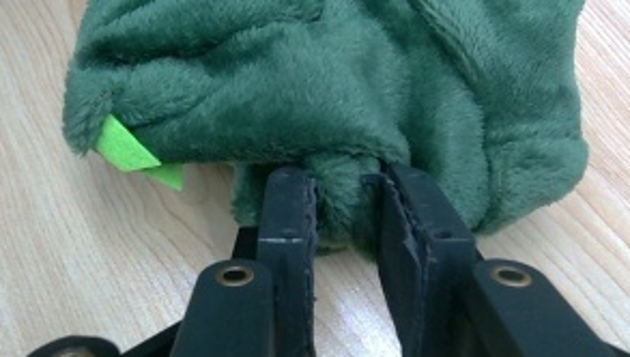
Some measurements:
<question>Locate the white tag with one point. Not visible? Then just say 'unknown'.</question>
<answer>unknown</answer>
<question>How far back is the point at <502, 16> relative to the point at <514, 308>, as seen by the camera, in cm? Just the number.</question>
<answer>6.3</answer>
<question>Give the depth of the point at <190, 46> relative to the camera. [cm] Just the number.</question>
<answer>9.5</answer>
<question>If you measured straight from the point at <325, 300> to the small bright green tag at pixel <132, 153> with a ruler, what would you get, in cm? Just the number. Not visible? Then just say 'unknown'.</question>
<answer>7.7</answer>
